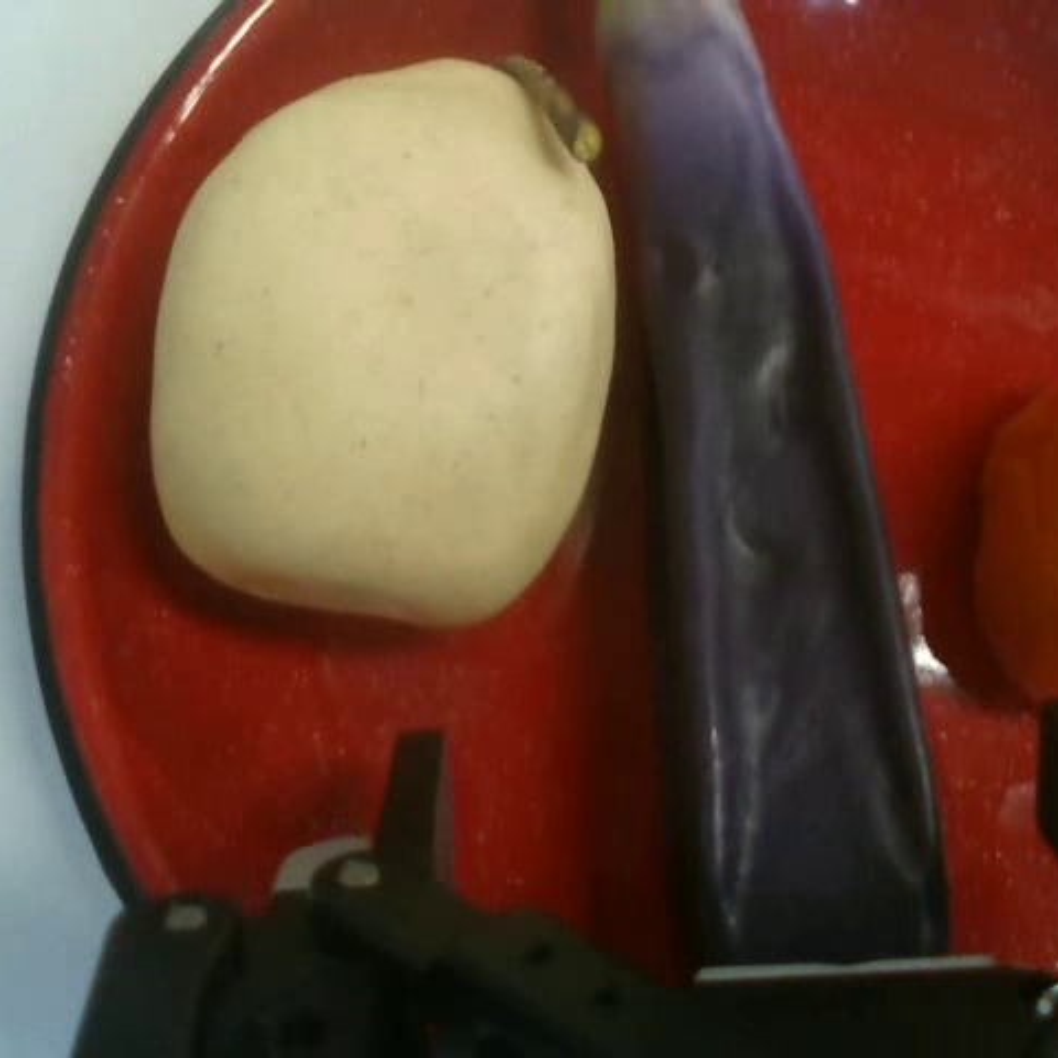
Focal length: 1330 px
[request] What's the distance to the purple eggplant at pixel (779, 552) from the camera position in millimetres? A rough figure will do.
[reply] 196 millimetres
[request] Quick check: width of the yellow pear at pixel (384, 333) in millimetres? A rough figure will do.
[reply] 64 millimetres
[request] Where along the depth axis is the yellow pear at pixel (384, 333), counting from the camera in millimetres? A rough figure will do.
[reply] 174 millimetres
